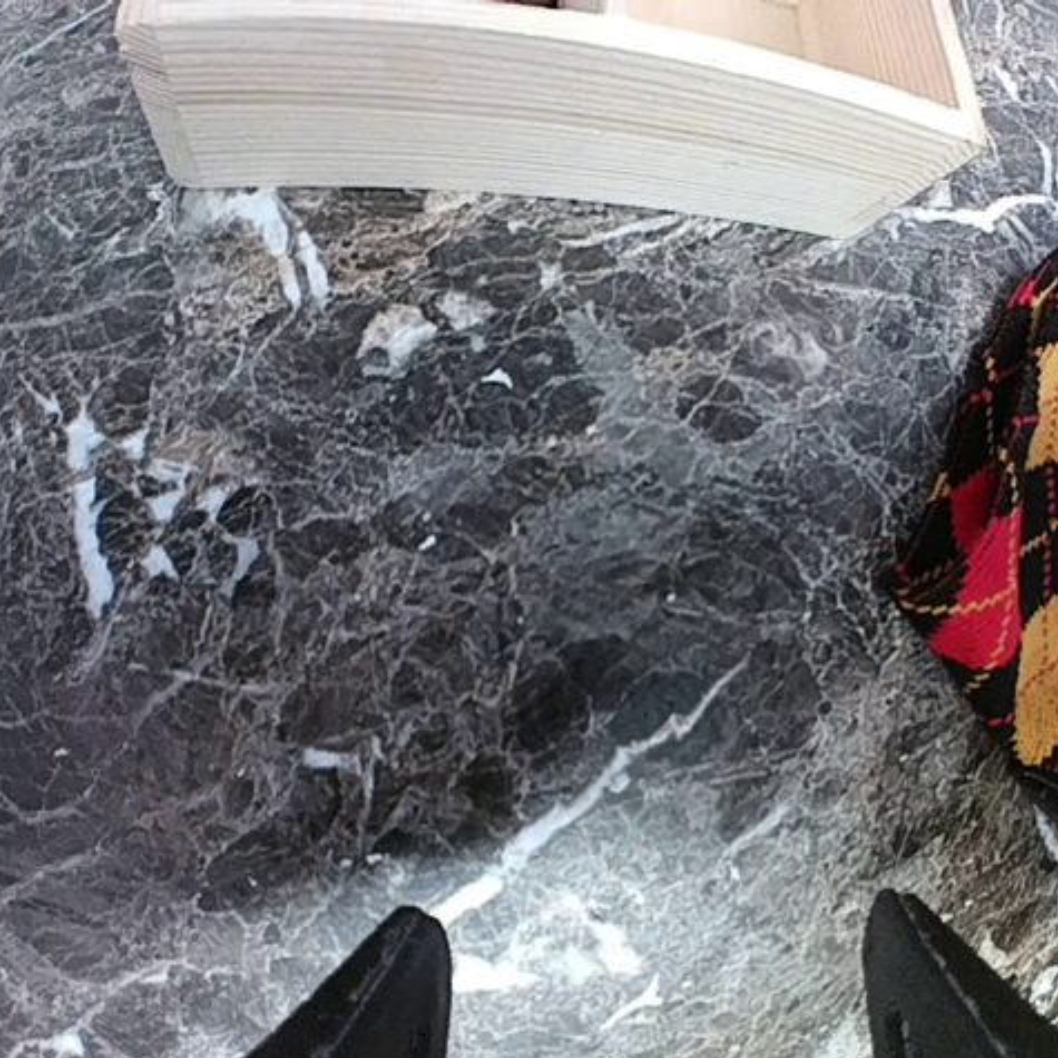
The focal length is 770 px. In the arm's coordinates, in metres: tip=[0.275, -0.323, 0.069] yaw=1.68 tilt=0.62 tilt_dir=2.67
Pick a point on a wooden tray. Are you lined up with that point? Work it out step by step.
Wooden tray: at (551, 114)
Where the gripper would land, going straight down: (551, 831)
Error right in the image: about -0.009 m
Error up in the image: about 0.133 m
Image right, in the arm's axes = (cos(yaw), sin(yaw)) = (cos(1.68), sin(1.68)) = (-0.109, 0.994)
Image up, in the arm's axes = (-sin(yaw), cos(yaw)) = (-0.994, -0.109)
Move = error right * image right + error up * image up = -0.009 * (-0.109, 0.994) + 0.133 * (-0.994, -0.109) = (-0.131, -0.023) m
Target = tip + move = (0.275, -0.323) + (-0.131, -0.023) = (0.144, -0.346) m
Length of the move = sqrt((-0.131)^2 + (-0.023)^2) = 0.133 m
Lined up (within 0.02 m)? 0.133 >= 0.02, so no
